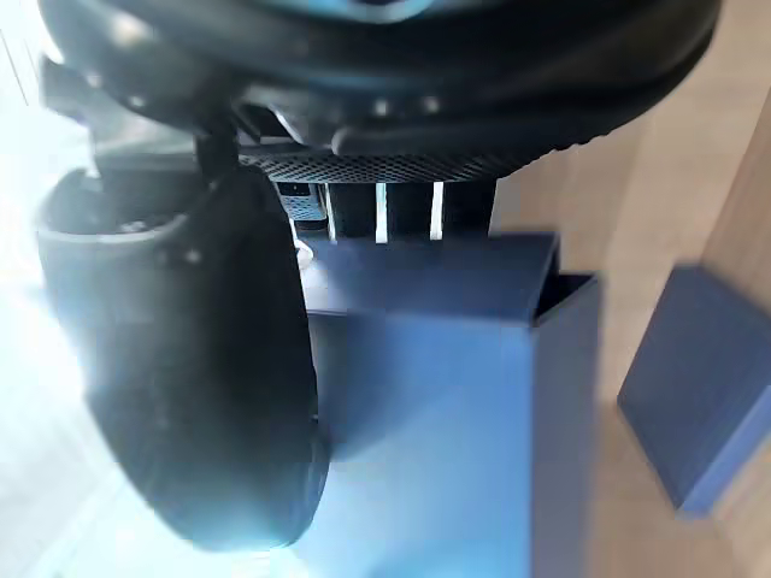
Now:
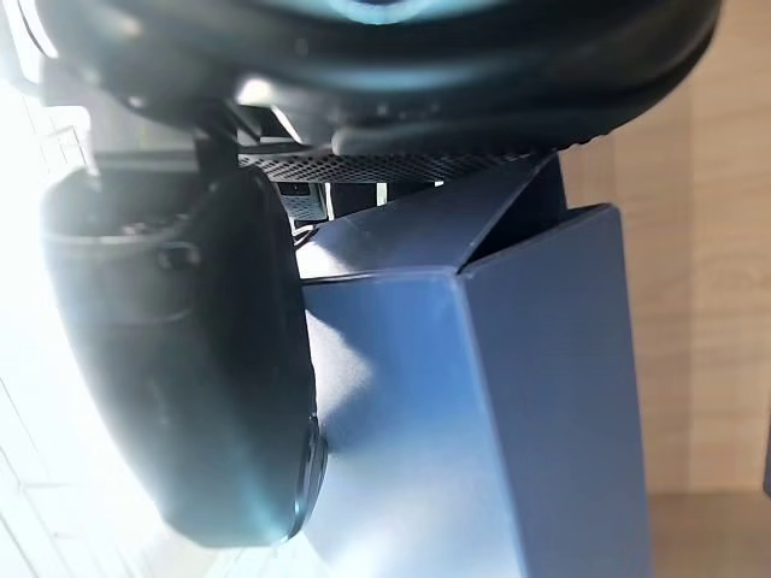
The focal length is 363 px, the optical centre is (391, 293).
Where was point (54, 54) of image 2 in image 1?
on the gripper
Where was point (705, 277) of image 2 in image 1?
[627, 233]
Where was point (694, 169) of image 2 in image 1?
[649, 132]
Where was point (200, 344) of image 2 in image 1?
on the gripper
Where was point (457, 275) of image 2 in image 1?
moved
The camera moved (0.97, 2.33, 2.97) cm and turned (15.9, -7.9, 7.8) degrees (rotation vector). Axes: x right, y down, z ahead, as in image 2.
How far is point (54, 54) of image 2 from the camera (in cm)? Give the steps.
In image 1: it moves with the camera, so can't triangulate
Estimated depth: about 4.0 cm
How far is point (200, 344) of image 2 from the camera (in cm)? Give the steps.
In image 1: it moves with the camera, so can't triangulate
Estimated depth: about 4.6 cm
